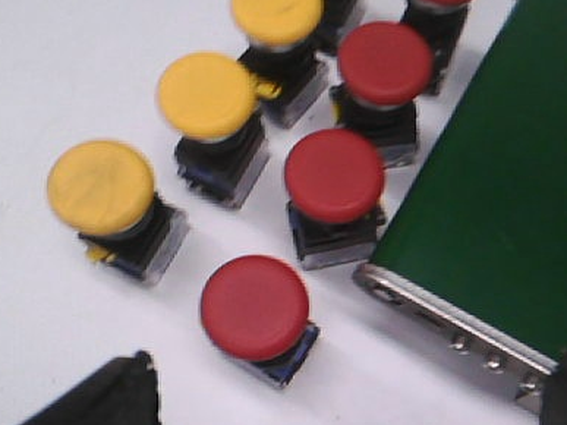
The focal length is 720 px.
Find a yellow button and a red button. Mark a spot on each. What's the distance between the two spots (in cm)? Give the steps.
Yellow button: pixel (100, 182), depth: about 26.2 cm
Red button: pixel (254, 302), depth: about 24.9 cm
Offset in the image plane: about 7.2 cm
Depth offset = 26.2 - 24.9 = 1.3 cm
Straight-line distance = sqrt(offset in the image plane^2 + depth offset^2) = sqrt(7.2^2 + 1.3^2) = 7.3 cm
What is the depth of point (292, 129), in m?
0.356
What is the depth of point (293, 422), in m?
0.309
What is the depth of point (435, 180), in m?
0.272
